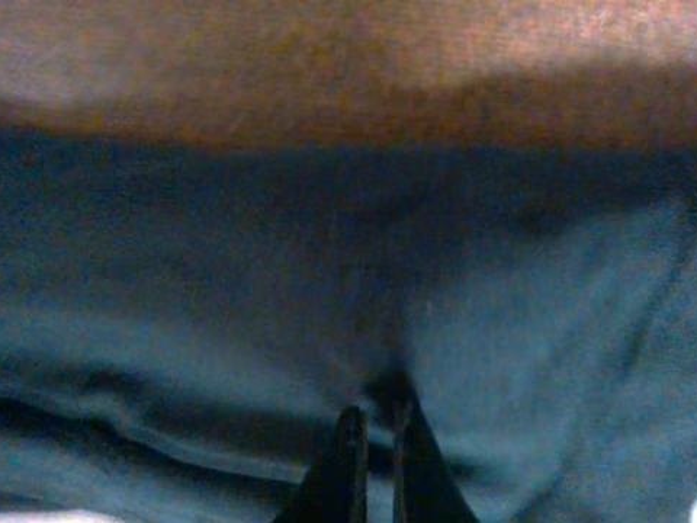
Depth order question: does the spot at pixel [678, 128] come after the spot at pixel [16, 196] going away from the camera? Write 1 for yes and 0 for no.
Answer: 0
Compute the depth of the spot at pixel [280, 496] in camera coordinates. Measure in centimetres. Round it.
Answer: 12
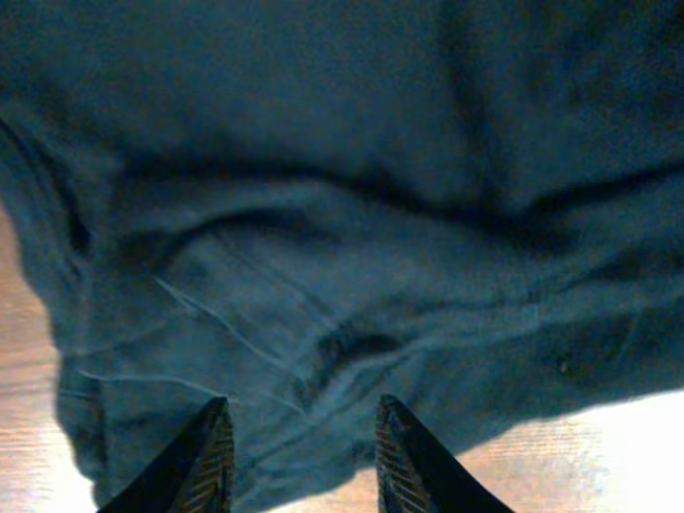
Compute the depth of the spot at pixel [654, 425] in camera coordinates. Measure in centimetres. Round it.
Answer: 15
